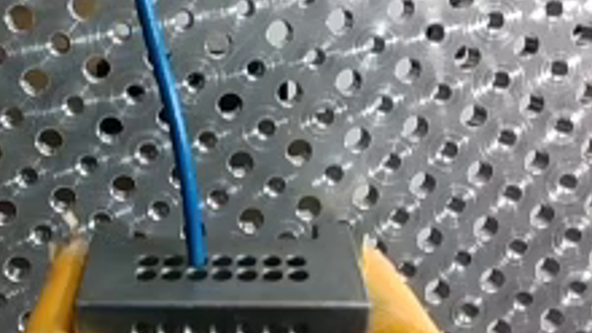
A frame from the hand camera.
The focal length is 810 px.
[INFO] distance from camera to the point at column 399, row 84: 0.274 m.
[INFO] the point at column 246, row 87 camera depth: 0.264 m.
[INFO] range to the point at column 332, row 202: 0.279 m.
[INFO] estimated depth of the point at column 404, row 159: 0.280 m.
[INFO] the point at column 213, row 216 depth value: 0.271 m.
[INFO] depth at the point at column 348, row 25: 0.267 m.
